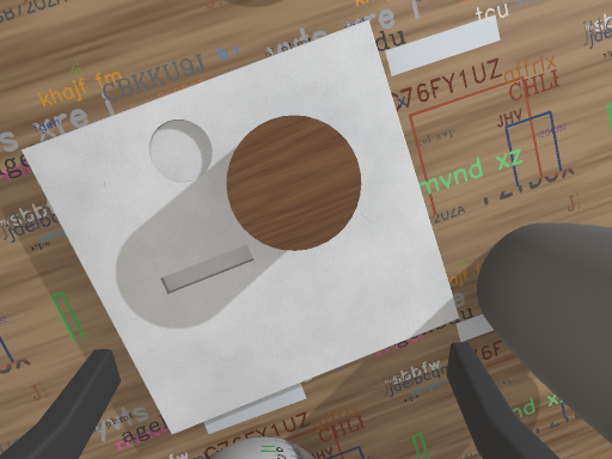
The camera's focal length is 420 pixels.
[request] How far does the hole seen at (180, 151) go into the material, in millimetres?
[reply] 4
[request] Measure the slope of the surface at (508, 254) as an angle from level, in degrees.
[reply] 82
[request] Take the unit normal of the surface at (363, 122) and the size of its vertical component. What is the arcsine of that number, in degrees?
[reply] 90
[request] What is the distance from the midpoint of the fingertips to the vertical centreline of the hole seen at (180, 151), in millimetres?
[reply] 71
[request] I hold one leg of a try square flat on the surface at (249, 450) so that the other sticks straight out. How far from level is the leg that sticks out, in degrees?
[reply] 13
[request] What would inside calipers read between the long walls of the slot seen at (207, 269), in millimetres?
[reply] 8
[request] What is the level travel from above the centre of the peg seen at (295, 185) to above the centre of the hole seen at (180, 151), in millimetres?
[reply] 49
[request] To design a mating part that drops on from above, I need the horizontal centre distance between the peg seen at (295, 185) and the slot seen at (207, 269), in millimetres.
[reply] 58
